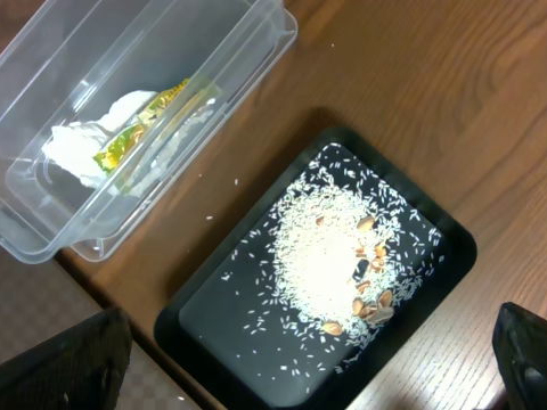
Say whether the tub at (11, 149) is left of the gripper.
Yes.
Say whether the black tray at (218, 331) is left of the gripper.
Yes.
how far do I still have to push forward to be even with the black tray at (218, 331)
21.8 centimeters.
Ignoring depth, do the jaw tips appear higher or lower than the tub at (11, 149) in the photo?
Lower.
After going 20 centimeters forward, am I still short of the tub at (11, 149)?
Yes.
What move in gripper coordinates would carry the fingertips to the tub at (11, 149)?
Left by 27.9 centimeters, down by 2.7 centimeters, forward by 26.3 centimeters.
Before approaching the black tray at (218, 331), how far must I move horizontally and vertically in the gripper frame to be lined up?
Left by 9.0 centimeters, down by 20.6 centimeters.
